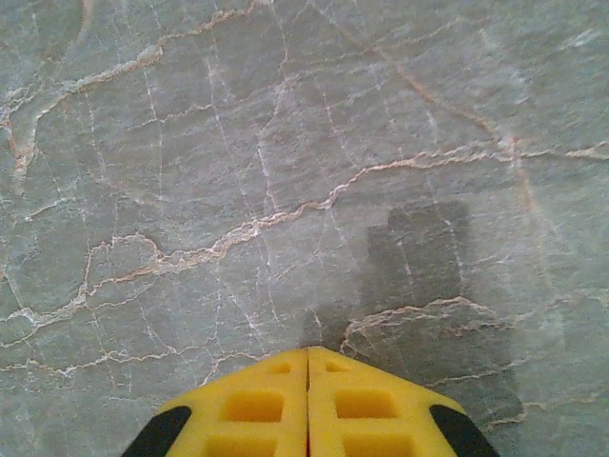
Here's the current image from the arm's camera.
Prompt: Which of the two, the spot at <175, 227> or the spot at <559, 172>, is further from the camera?
a) the spot at <559, 172>
b) the spot at <175, 227>
Response: b

Prompt: Looking at this photo, what's the depth of the spot at <68, 297>?
a) 22.6 centimeters
b) 13.1 centimeters
c) 7.6 centimeters
d) 4.4 centimeters
Response: b

Prompt: What's the camera depth reading for the spot at <300, 382>?
a) 7.2 centimeters
b) 4.4 centimeters
Response: a

Prompt: What is the distance between the camera and the spot at <500, 129>?
a) 15.0 centimeters
b) 9.6 centimeters
Response: b

Prompt: Judging by depth only, is the spot at <245, 415> nearer to the viewer than the spot at <356, 318>?
a) Yes
b) No
Response: a

Prompt: What's the straight distance from the spot at <68, 297> over to the spot at <175, 227>?
a) 5.0 centimeters
b) 9.0 centimeters
Response: a

Prompt: What's the as-the-crow-flies distance from the spot at <245, 415> to the spot at <500, 129>?
a) 15.9 centimeters
b) 3.0 centimeters
c) 5.2 centimeters
d) 9.1 centimeters
Response: d

Prompt: How far apart, point to point, are the spot at <559, 172> and the spot at <356, 318>?
a) 6.4 centimeters
b) 3.0 centimeters
c) 13.7 centimeters
Response: a

